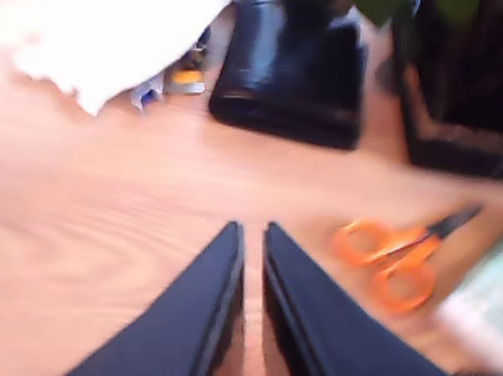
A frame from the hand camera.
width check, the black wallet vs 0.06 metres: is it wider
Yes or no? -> Yes
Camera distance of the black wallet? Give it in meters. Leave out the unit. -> 0.456
